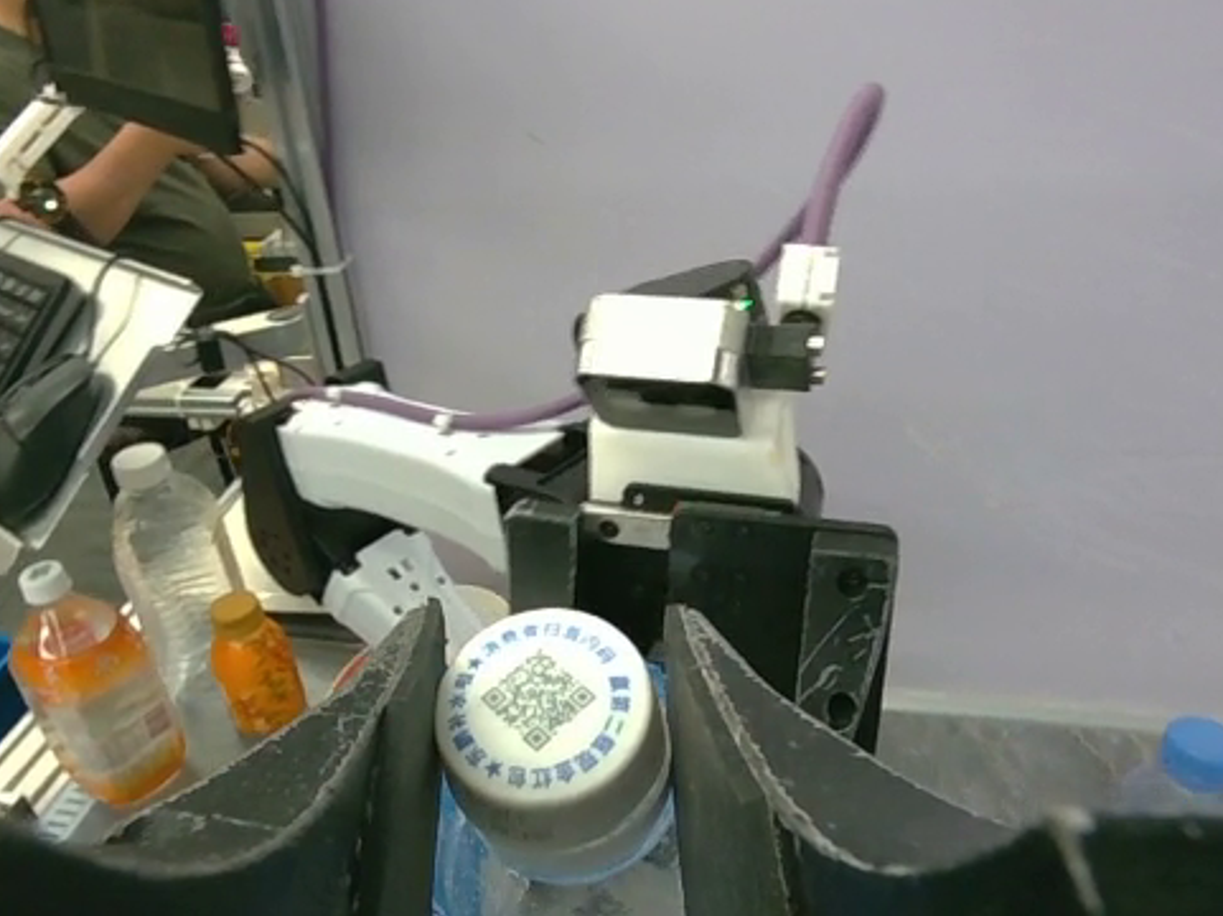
Sweeping sideways from the photo's centre, which direction gets you to the blue cap at (1201, 754) before you hit the edge, right or left? right
Suppose a cable pulls the blue cap at (1201, 754) and the white cap at (553, 728) toward the lens at the same speed. Does the blue cap at (1201, 754) arrive first? no
A robot reported the blue cap at (1201, 754) as the less distant object compared with the white cap at (553, 728). Was that report accurate? no
To swap the white cap at (553, 728) and the blue cap at (1201, 754), which way should someone at the camera slide the blue cap at (1201, 754), left or right? left
